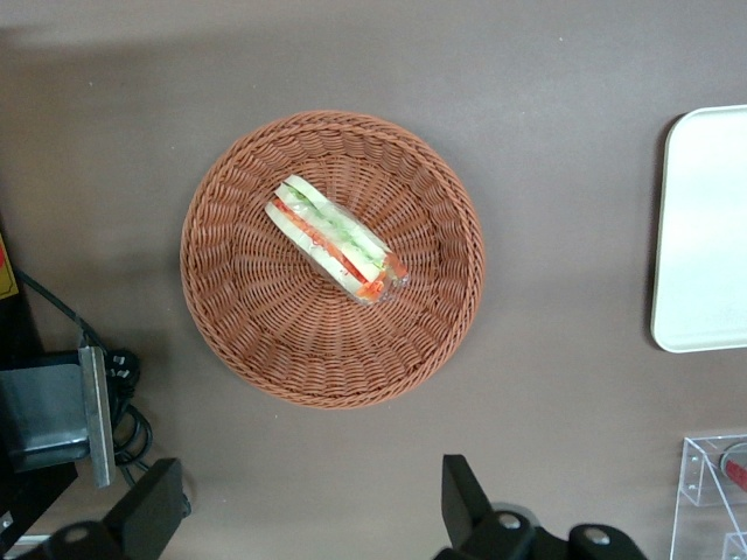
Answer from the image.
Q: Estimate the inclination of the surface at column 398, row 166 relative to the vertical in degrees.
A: Approx. 28°.
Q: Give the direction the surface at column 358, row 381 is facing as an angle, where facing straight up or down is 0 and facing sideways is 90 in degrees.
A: Approx. 53°.
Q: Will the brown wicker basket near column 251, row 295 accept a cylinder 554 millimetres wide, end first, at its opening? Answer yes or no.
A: No.
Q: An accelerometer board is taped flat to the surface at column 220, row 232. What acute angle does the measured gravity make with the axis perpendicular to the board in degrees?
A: Approx. 66°.
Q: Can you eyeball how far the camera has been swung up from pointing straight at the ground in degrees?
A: Approx. 13°.
